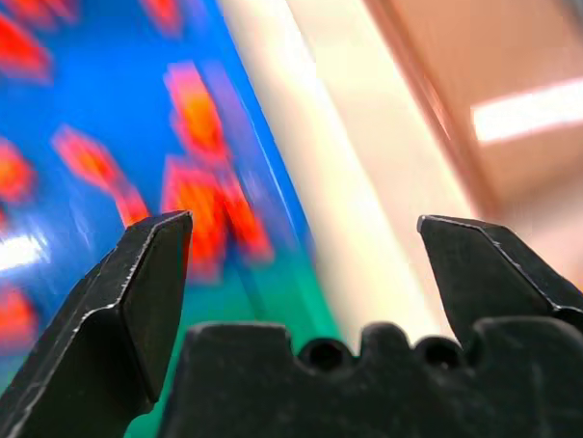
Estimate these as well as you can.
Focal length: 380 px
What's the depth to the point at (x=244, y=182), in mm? 249 millimeters
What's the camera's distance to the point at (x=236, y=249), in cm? 23.3 centimeters
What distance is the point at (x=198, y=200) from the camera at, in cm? 23.8 centimeters
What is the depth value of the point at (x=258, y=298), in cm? 22.8 centimeters
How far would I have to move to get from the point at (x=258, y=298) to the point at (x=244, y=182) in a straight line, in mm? 75 millimeters
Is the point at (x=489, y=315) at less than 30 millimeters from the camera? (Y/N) N
